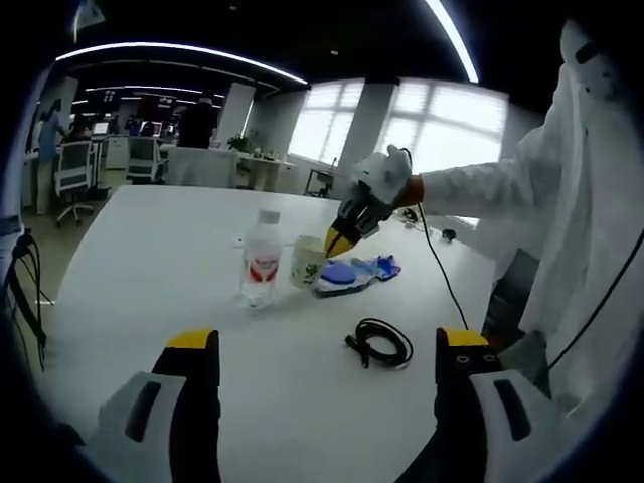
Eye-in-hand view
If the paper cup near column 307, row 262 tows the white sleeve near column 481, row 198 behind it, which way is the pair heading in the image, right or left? left
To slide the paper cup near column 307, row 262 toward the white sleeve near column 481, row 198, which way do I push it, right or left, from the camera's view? right
